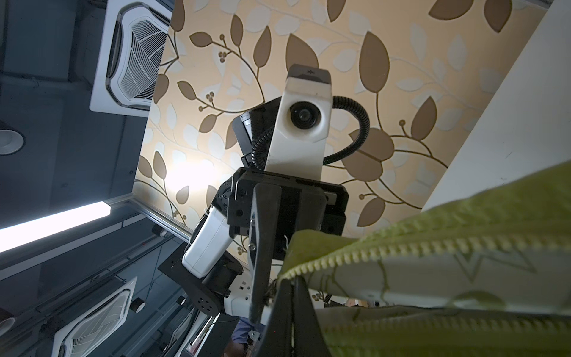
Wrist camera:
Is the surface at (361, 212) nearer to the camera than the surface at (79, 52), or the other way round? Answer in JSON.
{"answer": "surface at (361, 212)"}
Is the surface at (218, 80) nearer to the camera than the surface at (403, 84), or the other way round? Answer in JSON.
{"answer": "surface at (403, 84)"}
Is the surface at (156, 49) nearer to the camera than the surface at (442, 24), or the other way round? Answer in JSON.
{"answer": "surface at (442, 24)"}
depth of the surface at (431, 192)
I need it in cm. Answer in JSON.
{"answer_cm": 58.3}
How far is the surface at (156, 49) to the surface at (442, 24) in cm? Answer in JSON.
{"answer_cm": 219.7}
